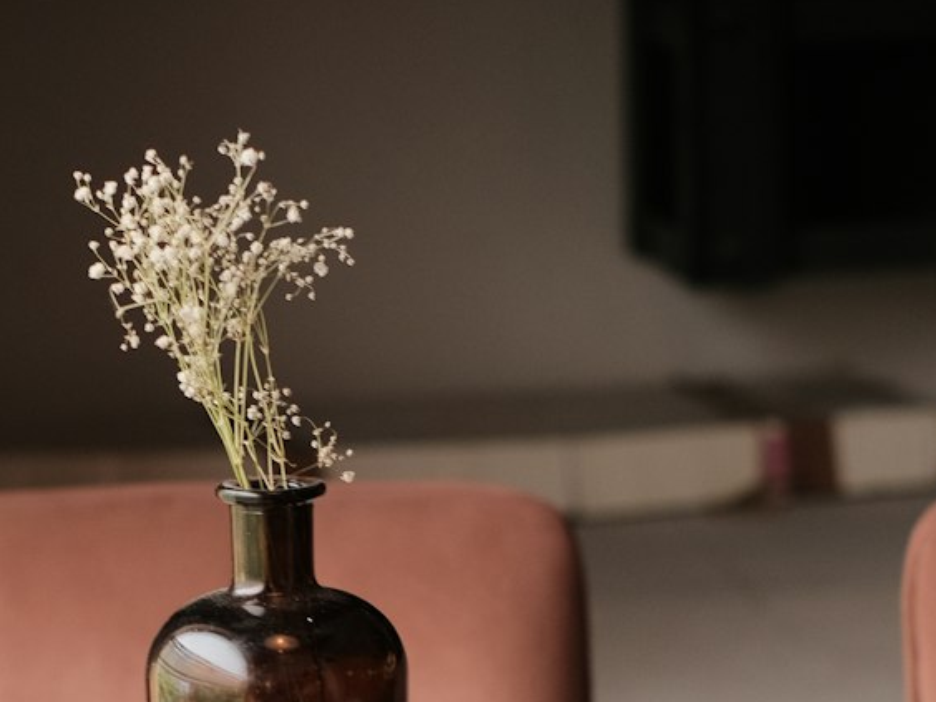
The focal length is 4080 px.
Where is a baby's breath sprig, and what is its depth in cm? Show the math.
Pixel: (218, 299)
Endpoints: (153, 150), (299, 478)
Size in the image = sqrt((299 - 153)^2 + (478 - 150)^2) = 359 px
Actual size ≈ 13.0 cm
Depth = focal length * actual size / size in the image = 4080 * 13.0 / 359 = 147.7 cm
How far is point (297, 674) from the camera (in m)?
1.461
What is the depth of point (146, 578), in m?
1.836
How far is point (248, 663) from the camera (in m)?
1.462
